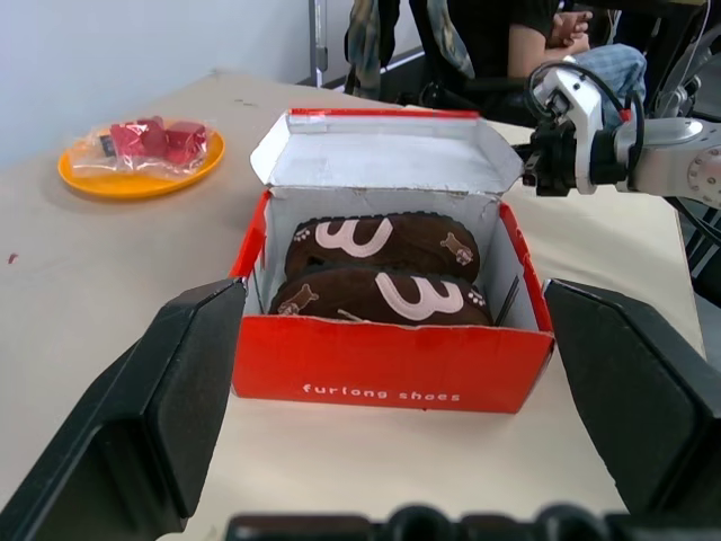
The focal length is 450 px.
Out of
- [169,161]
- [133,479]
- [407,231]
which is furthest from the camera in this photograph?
[169,161]

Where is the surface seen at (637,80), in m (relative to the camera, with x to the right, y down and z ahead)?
(0.672, -0.465, 1.071)

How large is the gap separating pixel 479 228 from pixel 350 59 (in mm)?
958

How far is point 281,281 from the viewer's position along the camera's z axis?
372 millimetres

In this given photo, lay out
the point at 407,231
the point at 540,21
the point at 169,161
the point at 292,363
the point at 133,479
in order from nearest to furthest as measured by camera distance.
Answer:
1. the point at 133,479
2. the point at 292,363
3. the point at 407,231
4. the point at 169,161
5. the point at 540,21

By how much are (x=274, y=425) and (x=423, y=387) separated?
0.101 meters

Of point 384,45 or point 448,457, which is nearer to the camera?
point 448,457

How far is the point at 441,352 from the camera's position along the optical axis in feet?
0.852

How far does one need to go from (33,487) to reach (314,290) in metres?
0.250

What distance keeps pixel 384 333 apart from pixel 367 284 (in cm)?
5.3

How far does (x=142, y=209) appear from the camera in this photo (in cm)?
47.5

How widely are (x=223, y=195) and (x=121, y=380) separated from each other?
0.466m

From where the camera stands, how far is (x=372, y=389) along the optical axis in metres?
0.289

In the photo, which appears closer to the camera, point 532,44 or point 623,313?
point 623,313

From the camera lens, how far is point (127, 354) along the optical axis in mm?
67

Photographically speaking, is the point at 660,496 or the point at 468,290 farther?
the point at 468,290

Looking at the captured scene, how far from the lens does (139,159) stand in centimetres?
49.4

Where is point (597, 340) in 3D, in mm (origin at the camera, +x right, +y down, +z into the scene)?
(43, 13, 80)

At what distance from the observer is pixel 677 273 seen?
42.2 cm

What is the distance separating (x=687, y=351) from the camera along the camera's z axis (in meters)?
0.066

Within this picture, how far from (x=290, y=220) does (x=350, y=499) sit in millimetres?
213

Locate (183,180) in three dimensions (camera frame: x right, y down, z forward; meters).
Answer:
(-0.199, -0.101, 0.495)

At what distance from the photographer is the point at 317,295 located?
299 mm
